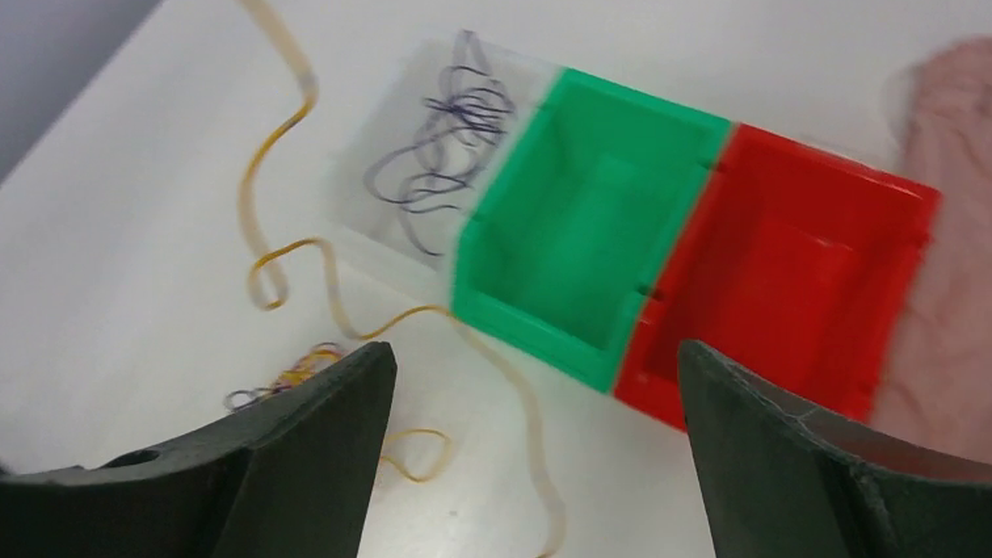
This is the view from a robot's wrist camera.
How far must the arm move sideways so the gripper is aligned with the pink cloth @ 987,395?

24.6 centimeters right

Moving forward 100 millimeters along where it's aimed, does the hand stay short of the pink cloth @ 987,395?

No

